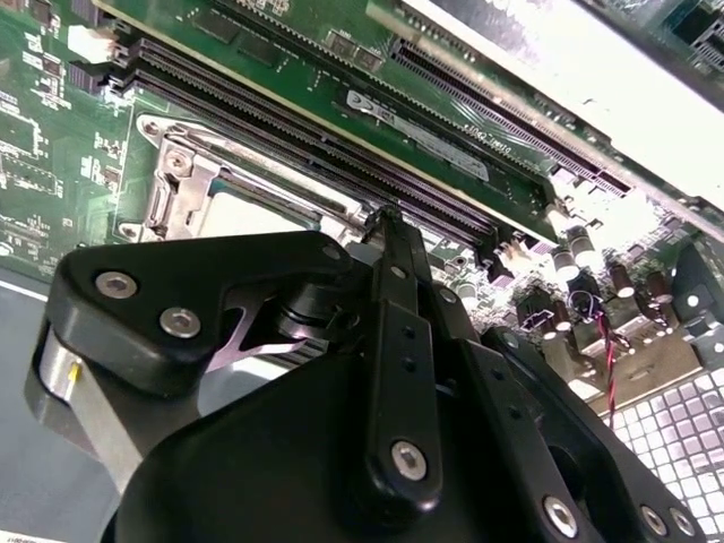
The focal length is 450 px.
<question>Give me the difference in range between the pale chip at (255, 215) and the surface at (371, 251), the first being farther. (Unit: cm) Use a full sentence.</question>
<answer>Compared with the surface at (371, 251), the pale chip at (255, 215) is farther from the lens by 3.2 cm.</answer>
<question>Which lies at the greater depth: the surface at (170, 307) or the surface at (172, 200)? Use a full sentence.</question>
<answer>Checking the surface at (170, 307) against the surface at (172, 200), the farther from the camera turns out to be the surface at (172, 200).</answer>
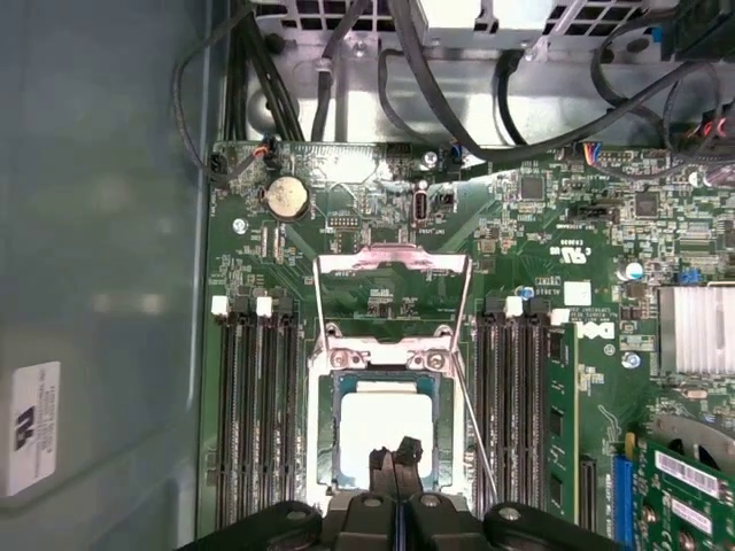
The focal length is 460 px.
<question>Give me the difference in range between the surface at (544, 295) and the surface at (572, 365), the first being farther. (Unit: cm) Use a full sentence.</question>
<answer>Compared with the surface at (572, 365), the surface at (544, 295) is farther from the lens by 3.2 cm.</answer>
<question>Which lies at the greater depth: the surface at (551, 374) or the surface at (45, 425)? Use a full sentence.</question>
<answer>Checking the surface at (551, 374) against the surface at (45, 425), the farther from the camera turns out to be the surface at (551, 374).</answer>
